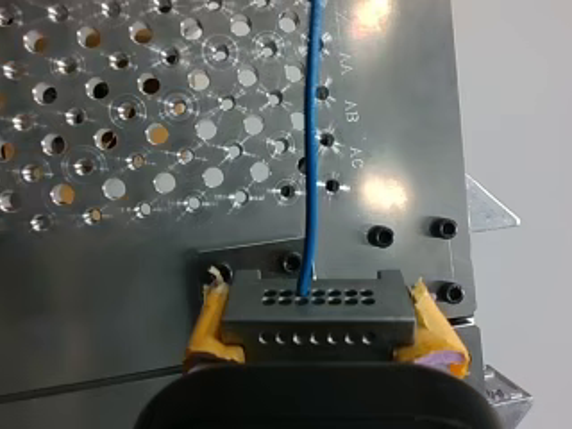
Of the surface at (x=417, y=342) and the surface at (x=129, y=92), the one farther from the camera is the surface at (x=129, y=92).
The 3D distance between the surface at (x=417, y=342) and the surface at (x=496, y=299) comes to 19.2 cm.
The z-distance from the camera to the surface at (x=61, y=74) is 21.9 cm.
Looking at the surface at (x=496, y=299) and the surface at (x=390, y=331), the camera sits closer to the surface at (x=390, y=331).
